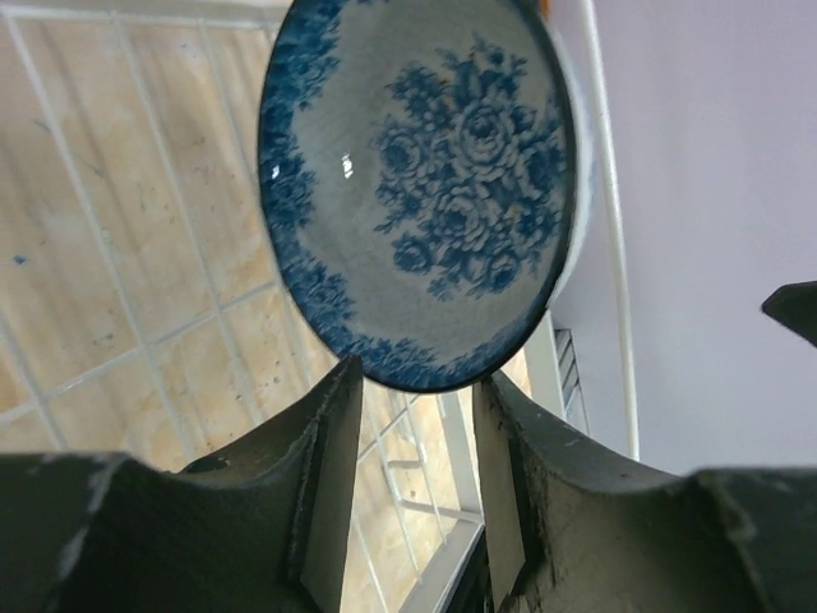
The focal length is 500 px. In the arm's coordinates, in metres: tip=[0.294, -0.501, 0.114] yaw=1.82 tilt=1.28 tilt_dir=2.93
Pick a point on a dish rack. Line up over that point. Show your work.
Dish rack: pixel (155, 335)
Spot straight below the gripper: (218, 376)
Error right in the image ≈ -0.028 m
Error up in the image ≈ 0.014 m
Image right, in the arm's axes = (cos(yaw), sin(yaw)) = (cos(1.82), sin(1.82)) = (-0.247, 0.969)
Image up, in the arm's axes = (-sin(yaw), cos(yaw)) = (-0.969, -0.247)
Move = error right × image right + error up × image up = -0.028 × (-0.247, 0.969) + 0.014 × (-0.969, -0.247) = (-0.007, -0.031) m
Target = tip + move = (0.294, -0.501) + (-0.007, -0.031) = (0.287, -0.532) m
Length of the move = √((-0.007)² + (-0.031)²) = 0.032 m
Lined up to begin with (within 0.02 m)? 0.032 ≥ 0.02, so no
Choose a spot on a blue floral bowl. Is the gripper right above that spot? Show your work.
Blue floral bowl: pixel (424, 137)
Spot straight below the gripper: (218, 376)
Error right in the image ≈ -0.013 m (measured in the arm's xy plane; from this camera angle, the point appears right of the landing spot)
Error up in the image ≈ 0.066 m
Image right, in the arm's axes = (cos(yaw), sin(yaw)) = (cos(1.82), sin(1.82)) = (-0.247, 0.969)
Image up, in the arm's axes = (-sin(yaw), cos(yaw)) = (-0.969, -0.247)
Move = error right × image right + error up × image up = -0.013 × (-0.247, 0.969) + 0.066 × (-0.969, -0.247) = (-0.061, -0.029) m
Target = tip + move = (0.294, -0.501) + (-0.061, -0.029) = (0.233, -0.530) m
Length of the move = √((-0.061)² + (-0.029)²) = 0.068 m
Lined up (within 0.02 m)? 0.068 ≥ 0.02, so no
